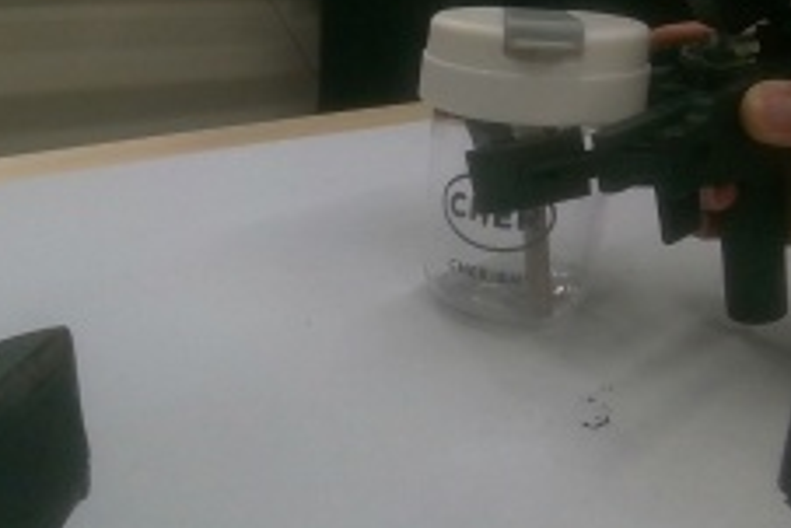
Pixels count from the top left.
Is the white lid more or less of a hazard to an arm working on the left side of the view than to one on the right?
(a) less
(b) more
(a)
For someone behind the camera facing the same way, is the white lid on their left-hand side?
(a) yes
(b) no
(b)
